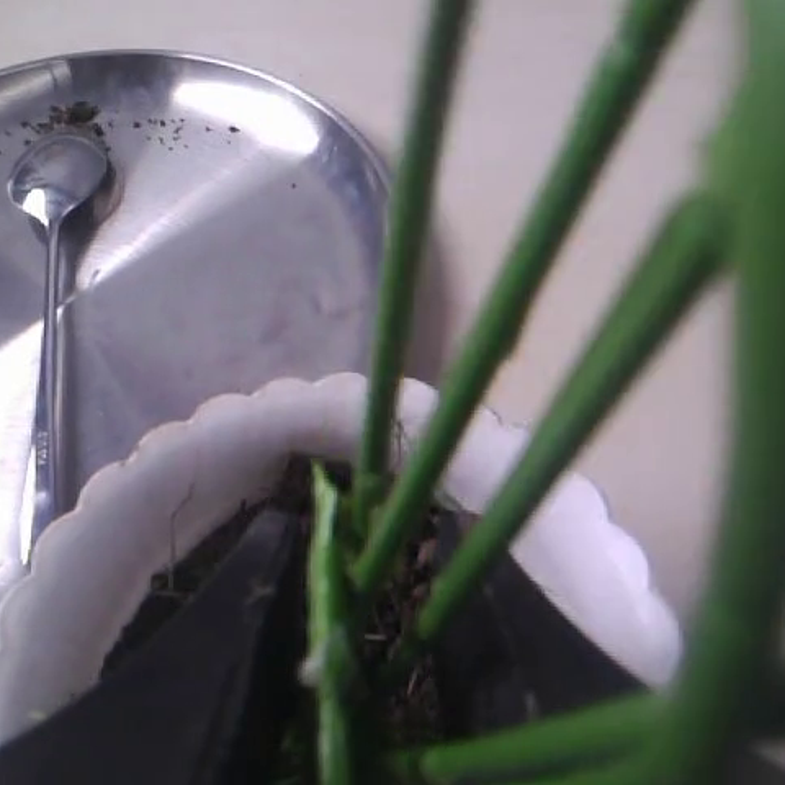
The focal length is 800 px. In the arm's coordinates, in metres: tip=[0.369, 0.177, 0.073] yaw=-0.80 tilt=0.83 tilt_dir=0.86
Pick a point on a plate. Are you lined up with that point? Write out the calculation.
Plate: pixel (223, 260)
Going straight down, the gripper lands at: (401, 652)
Error right in the picture ≈ -0.058 m
Error up in the picture ≈ 0.124 m
Picture right, in the arm's axes = (cos(yaw), sin(yaw)) = (cos(-0.80), sin(-0.80)) = (0.697, -0.717)
Picture up, in the arm's axes = (-sin(yaw), cos(yaw)) = (0.717, 0.697)
Move = error right · picture right + error up · picture up = -0.058 · (0.697, -0.717) + 0.124 · (0.717, 0.697) = (0.048, 0.128) m
New position = tip + move = (0.369, 0.177) + (0.048, 0.128) = (0.417, 0.305) m
Distance to move = √(0.048² + 0.128²) = 0.137 m
Lined up (within 0.02 m)? 0.137 ≥ 0.02, so no
